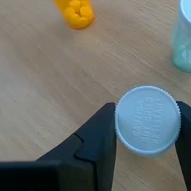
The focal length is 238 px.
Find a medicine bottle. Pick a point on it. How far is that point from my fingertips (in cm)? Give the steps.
Where the fingertips would meet: at (145, 112), depth ≈ 10.9 cm
Medicine bottle: at (148, 131), depth ≈ 9.0 cm
Forward = object depth − fingertip depth = 9.0 − 10.9 = -1.9 cm
Right of the fingertips ≈ -0.1 cm
Down from the fingertips ≈ 0.4 cm
Straight-line distance = √(forward² + right² + down²) = √((-1.9)² + (-0.1)² + 0.4²) = 1.9 cm
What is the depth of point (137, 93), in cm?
9.4
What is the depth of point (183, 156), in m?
0.09
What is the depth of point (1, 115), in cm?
16.3
